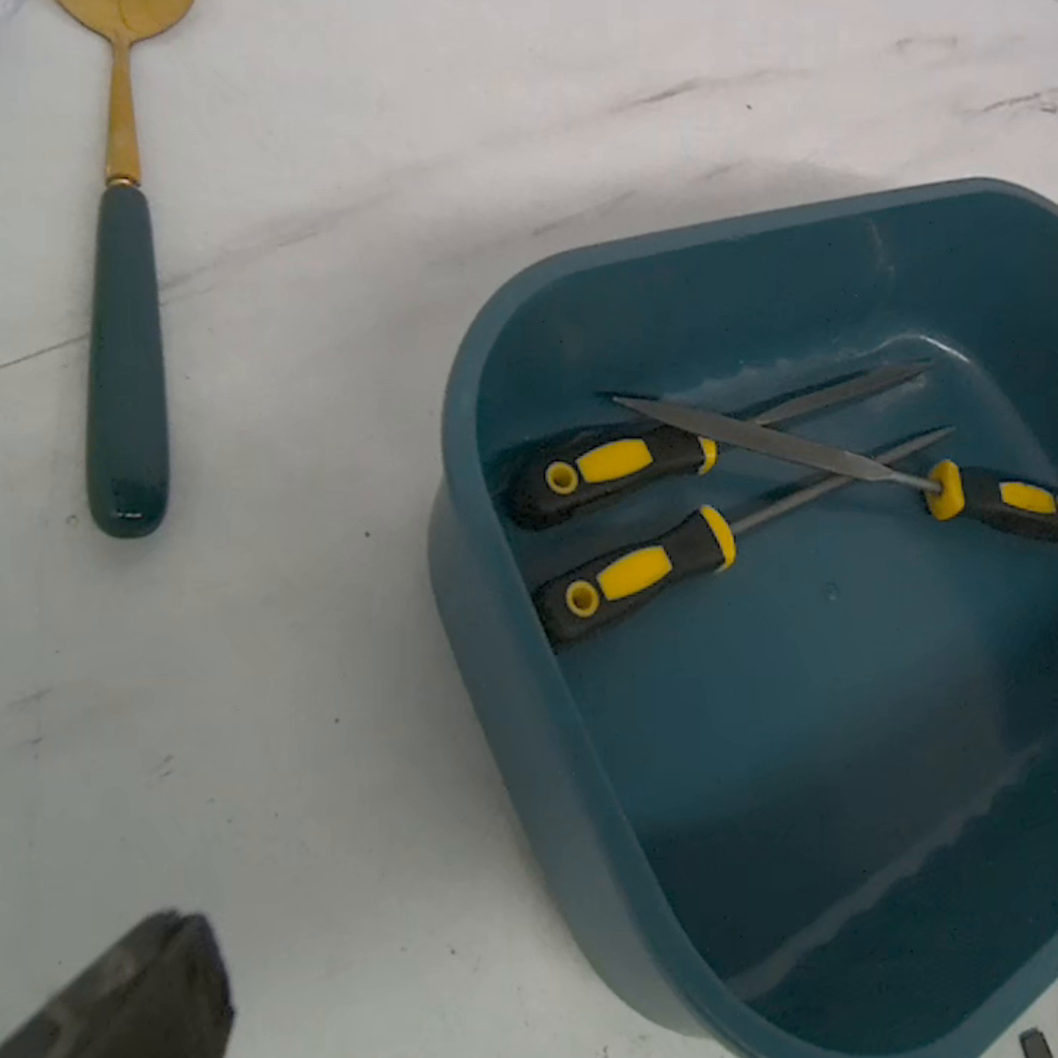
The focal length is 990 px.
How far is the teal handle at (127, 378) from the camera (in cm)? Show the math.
Physical span: about 8.4 cm
Opposite edges: (127, 185), (127, 537)
Span in pixels = 537 - 185 = 352 px
Depth = focal length * physical span / span in pixels = 990 * 8.4 / 352 = 23.6 cm
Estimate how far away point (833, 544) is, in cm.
29.3
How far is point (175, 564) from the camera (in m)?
0.21
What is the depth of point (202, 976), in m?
0.09
